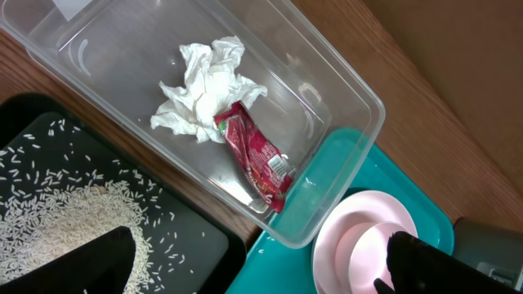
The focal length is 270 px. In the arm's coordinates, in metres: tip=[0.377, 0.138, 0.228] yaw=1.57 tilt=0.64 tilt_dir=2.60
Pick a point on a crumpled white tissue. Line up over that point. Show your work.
Crumpled white tissue: pixel (200, 90)
Spot straight below the gripper: (189, 191)
Gap right in the picture: about 0.002 m
Gap up in the picture: about 0.106 m
Picture right, in the arm's axes = (cos(yaw), sin(yaw)) = (cos(1.57), sin(1.57)) = (0.001, 1.000)
Picture up, in the arm's axes = (-sin(yaw), cos(yaw)) = (-1.000, 0.001)
Move = gap right * picture right + gap up * picture up = 0.002 * (0.001, 1.000) + 0.106 * (-1.000, 0.001) = (-0.106, 0.002) m
Target = tip + move = (0.377, 0.138) + (-0.106, 0.002) = (0.271, 0.140) m
Distance to move = sqrt((-0.106)^2 + 0.002^2) = 0.106 m
Lined up to begin with (within 0.02 m)? 0.106 >= 0.02, so no
